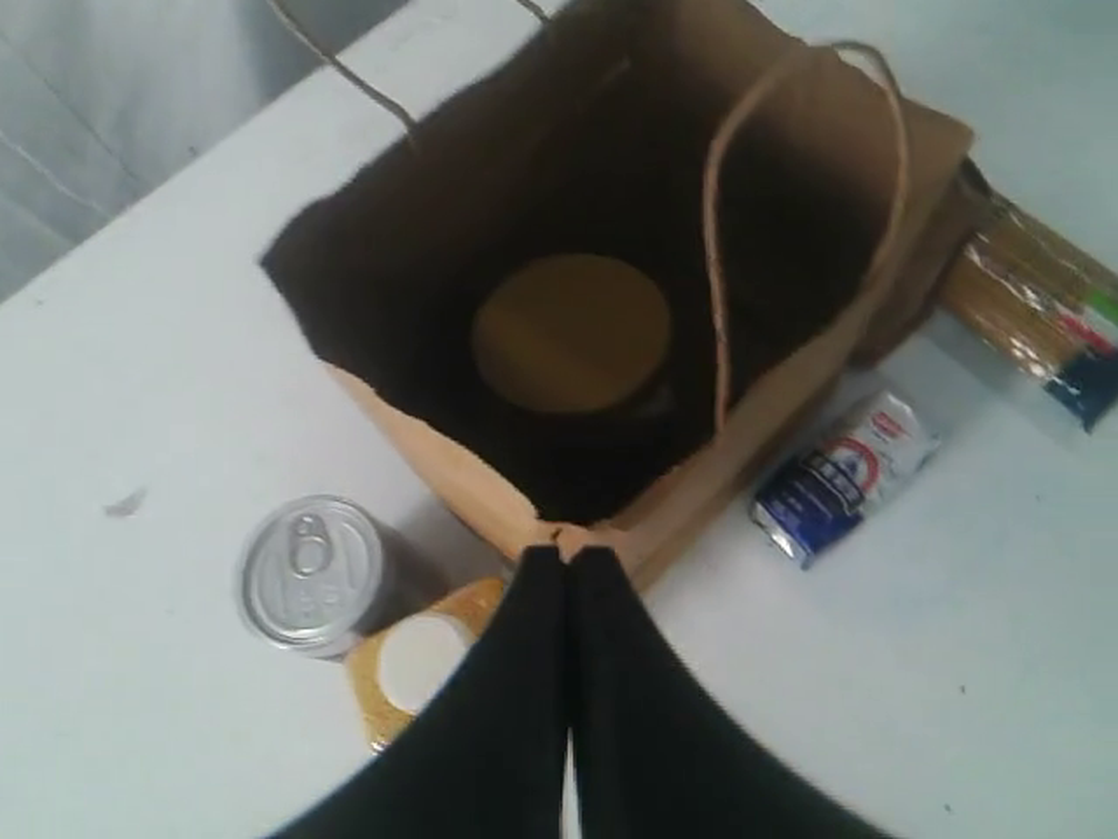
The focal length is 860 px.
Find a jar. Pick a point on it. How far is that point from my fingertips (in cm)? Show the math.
Where the fingertips would meet: at (568, 610), depth: about 12.0 cm
Jar: at (572, 332), depth: about 39.4 cm
Ahead = object depth - fingertip depth = 39.4 - 12.0 = 27.4 cm
Right of the fingertips: about 0.5 cm
Down from the fingertips: about -5.4 cm
Distance = sqrt(ahead^2 + right^2 + down^2) = sqrt(27.4^2 + 0.5^2 + (-5.4)^2) = 27.9 cm
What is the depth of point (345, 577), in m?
0.41
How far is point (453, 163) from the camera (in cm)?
36.9
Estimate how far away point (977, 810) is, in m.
0.44
